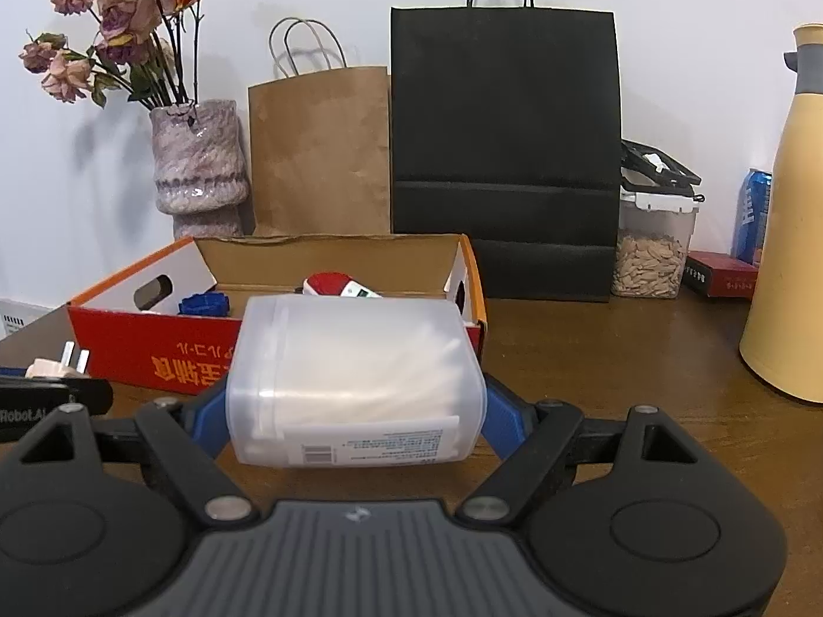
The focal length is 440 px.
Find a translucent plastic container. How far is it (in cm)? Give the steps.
Pixel: (330, 381)
Opposite edges: (228, 380), (484, 380)
Size in the image = 484 - 228 = 256 px
Physical size ~ 7.5 cm
Depth = focal length * physical size / size in the image = 440 * 7.5 / 256 = 12.9 cm
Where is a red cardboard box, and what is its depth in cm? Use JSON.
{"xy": [127, 320], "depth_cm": 29.3}
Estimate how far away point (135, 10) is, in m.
0.390
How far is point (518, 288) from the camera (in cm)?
46.4
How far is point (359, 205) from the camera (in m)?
0.523
